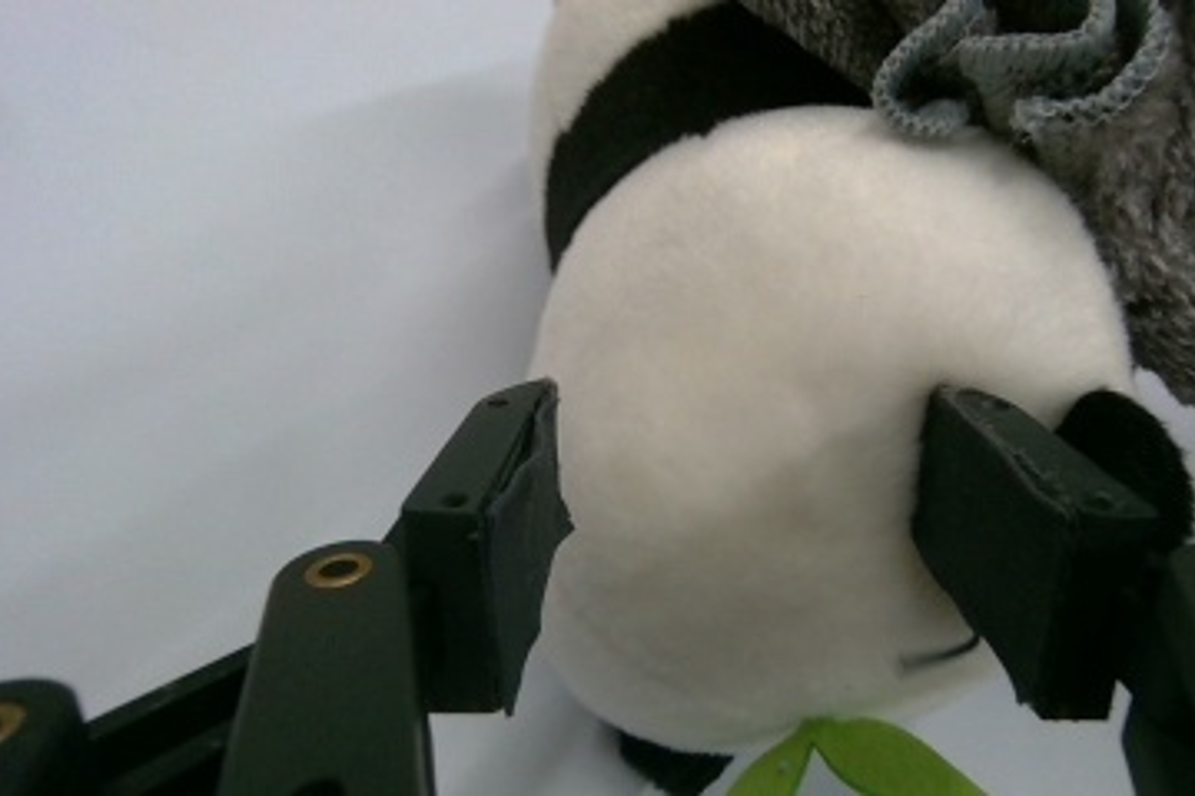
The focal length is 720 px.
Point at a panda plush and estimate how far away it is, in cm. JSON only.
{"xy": [814, 270], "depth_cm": 12.3}
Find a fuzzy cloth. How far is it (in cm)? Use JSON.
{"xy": [1093, 77], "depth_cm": 12.3}
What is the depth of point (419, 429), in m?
0.206
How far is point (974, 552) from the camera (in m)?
0.087
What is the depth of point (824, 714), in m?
0.144
